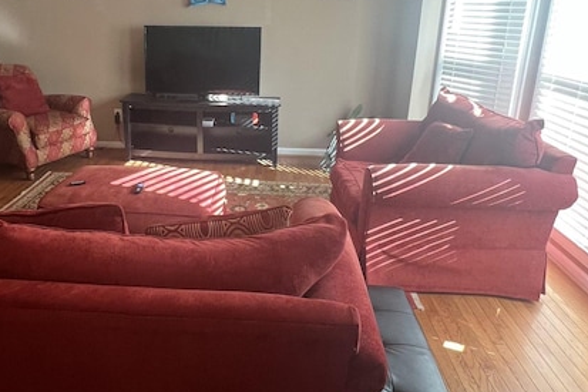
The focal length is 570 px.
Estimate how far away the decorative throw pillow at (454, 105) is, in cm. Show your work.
Edges: (435, 98), (482, 117)
Real size ≈ 32.3 cm
Size in the image = √((482 − 435)² + (117 − 98)²) = 51 px
Distance from the camera = focal length × real size ÷ size in the image = 570 × 32.3 ÷ 51 = 361.0 cm
